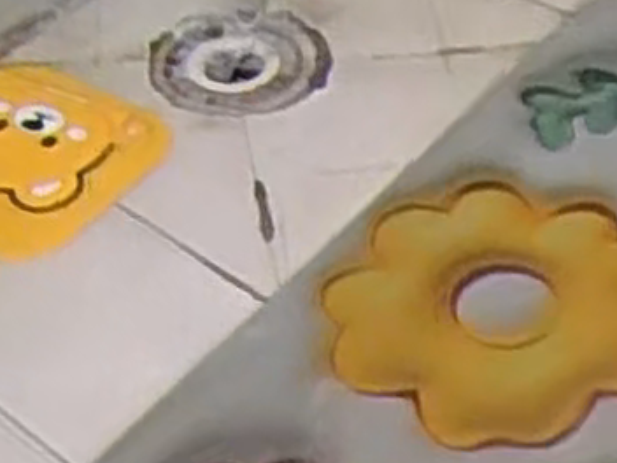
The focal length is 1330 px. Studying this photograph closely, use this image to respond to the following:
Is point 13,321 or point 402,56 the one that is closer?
point 13,321

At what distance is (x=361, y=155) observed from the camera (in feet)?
2.372

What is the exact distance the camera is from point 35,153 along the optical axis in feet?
2.343

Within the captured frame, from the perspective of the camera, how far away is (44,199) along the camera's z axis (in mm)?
692

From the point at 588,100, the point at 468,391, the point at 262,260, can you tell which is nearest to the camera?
the point at 468,391

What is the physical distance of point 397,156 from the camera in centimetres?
72.4

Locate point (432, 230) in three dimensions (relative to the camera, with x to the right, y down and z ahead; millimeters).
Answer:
(62, 0, 668)

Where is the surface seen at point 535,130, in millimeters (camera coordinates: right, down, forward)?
(124, -55, 729)

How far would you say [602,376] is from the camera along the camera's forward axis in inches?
23.93

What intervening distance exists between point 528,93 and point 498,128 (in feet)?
0.131

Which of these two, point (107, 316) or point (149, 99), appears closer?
point (107, 316)

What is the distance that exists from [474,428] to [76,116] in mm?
294

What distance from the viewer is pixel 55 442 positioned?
595mm

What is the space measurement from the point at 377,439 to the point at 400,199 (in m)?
0.142

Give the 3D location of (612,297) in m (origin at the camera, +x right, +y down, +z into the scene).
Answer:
(0.146, 0.032, 0.639)

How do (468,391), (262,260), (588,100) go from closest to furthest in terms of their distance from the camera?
(468,391), (262,260), (588,100)

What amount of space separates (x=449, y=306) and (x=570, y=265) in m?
0.064

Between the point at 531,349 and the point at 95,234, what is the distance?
22.6 cm

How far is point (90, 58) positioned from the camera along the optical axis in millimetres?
771

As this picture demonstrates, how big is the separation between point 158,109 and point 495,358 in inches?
9.74

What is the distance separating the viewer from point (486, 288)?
2.122ft

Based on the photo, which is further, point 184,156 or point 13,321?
point 184,156

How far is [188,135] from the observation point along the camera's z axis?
0.732 meters
